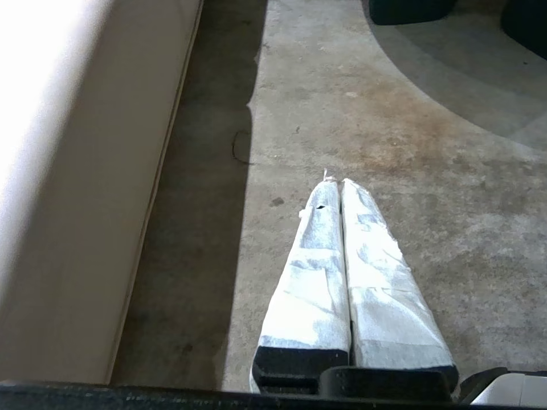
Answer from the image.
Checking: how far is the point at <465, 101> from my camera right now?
Roughly 87.9 centimeters.
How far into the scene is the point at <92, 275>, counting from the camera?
Roughly 43.0 centimeters from the viewpoint.
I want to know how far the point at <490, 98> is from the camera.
About 88.0 centimeters from the camera.
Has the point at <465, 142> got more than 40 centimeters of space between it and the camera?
yes
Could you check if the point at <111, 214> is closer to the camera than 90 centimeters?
yes
